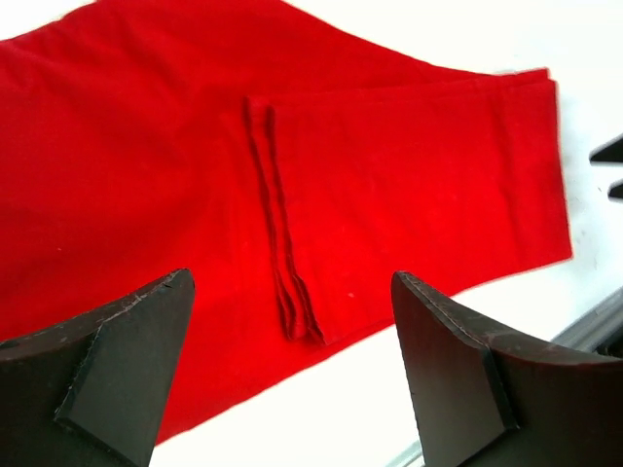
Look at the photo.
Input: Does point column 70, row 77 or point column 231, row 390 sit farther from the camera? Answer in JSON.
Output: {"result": "point column 231, row 390"}
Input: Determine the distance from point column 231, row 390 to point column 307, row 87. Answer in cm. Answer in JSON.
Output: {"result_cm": 22.3}
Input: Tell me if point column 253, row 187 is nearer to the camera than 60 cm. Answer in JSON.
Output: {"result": true}
